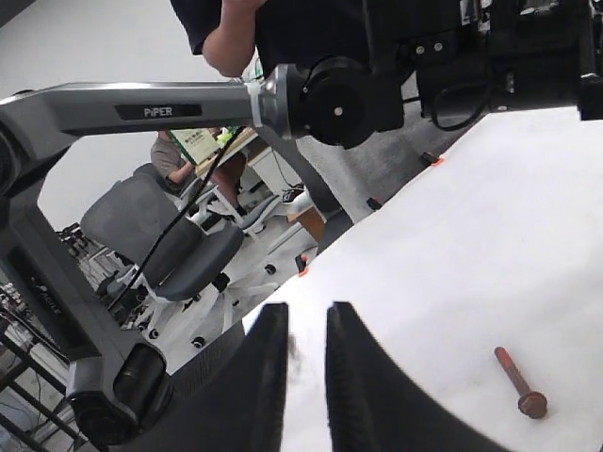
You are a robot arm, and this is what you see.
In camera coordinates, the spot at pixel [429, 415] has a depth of 7 cm.
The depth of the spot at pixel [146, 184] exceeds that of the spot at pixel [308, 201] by 105 cm.
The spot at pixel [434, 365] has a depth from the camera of 43 cm.
